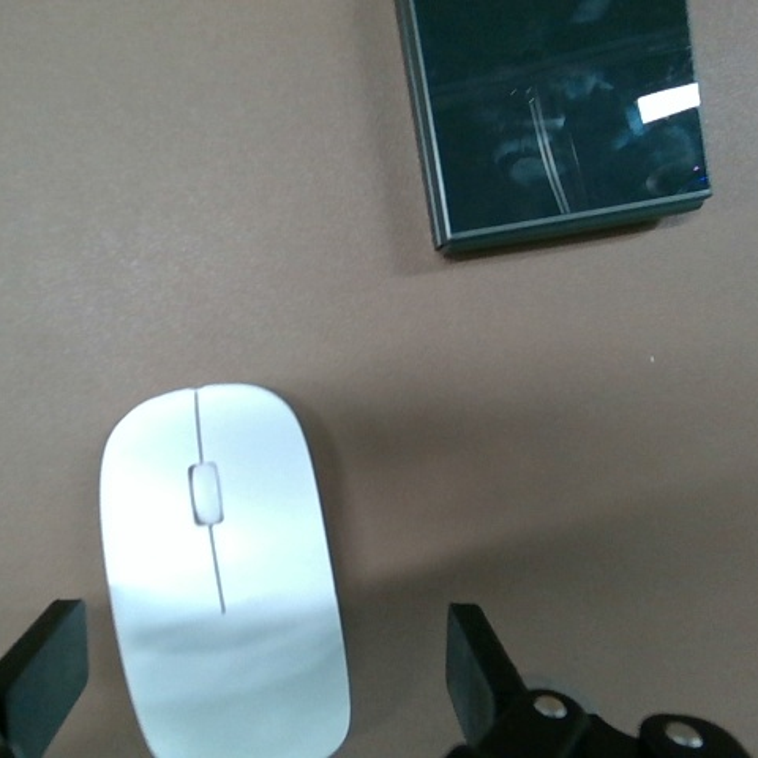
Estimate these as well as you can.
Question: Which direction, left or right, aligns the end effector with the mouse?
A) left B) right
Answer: A) left

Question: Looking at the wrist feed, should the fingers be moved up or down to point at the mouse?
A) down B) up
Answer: B) up

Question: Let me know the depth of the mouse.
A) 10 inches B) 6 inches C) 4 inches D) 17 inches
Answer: B) 6 inches

